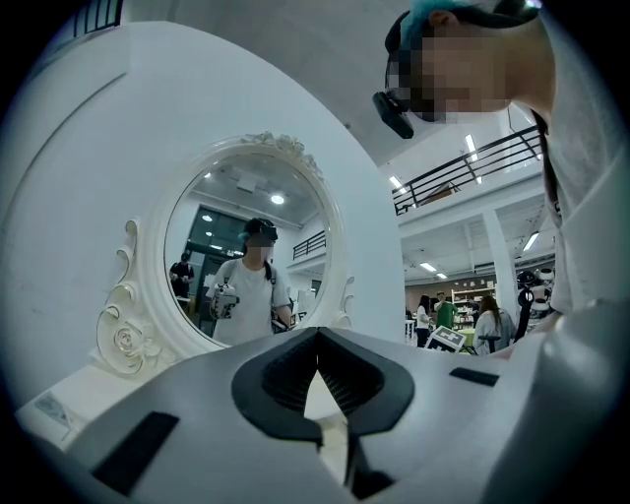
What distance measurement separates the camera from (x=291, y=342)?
3.28 inches

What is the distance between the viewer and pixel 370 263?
0.61m

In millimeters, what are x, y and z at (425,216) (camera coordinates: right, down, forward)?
(2052, -681, 2334)

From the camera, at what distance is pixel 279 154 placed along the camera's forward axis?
43.8 cm

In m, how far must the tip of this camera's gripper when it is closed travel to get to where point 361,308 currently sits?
0.46

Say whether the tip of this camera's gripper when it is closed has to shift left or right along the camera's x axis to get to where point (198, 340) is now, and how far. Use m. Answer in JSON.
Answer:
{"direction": "left", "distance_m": 0.233}

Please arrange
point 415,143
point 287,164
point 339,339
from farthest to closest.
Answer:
1. point 415,143
2. point 287,164
3. point 339,339

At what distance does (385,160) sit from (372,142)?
0.65m

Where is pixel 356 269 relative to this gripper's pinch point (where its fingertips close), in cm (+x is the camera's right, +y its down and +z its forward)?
(14.7, 0.7, 42.3)

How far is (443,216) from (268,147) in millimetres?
2946

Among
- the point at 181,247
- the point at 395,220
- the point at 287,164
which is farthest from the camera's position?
the point at 395,220

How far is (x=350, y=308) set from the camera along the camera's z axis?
464mm

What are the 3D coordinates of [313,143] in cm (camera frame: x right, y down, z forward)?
(-0.5, -49.4, 58.1)

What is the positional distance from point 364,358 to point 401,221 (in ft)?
10.73

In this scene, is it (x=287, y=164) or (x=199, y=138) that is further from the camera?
(x=287, y=164)

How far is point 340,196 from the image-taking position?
577 mm

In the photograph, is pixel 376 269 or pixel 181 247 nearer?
pixel 181 247

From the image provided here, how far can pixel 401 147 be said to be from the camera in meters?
3.19

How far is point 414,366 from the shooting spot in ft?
0.16

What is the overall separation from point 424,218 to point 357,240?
104.23 inches

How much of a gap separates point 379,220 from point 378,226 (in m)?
0.06

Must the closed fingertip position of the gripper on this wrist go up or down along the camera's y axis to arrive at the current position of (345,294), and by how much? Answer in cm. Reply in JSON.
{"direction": "down", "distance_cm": 7.9}

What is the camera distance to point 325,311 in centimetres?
39.5

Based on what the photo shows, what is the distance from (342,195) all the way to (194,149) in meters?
0.53

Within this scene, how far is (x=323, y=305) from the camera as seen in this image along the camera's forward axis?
16.27 inches

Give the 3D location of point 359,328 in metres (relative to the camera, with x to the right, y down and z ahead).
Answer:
(0.161, 0.270, 0.486)

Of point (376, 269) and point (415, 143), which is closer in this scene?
point (376, 269)
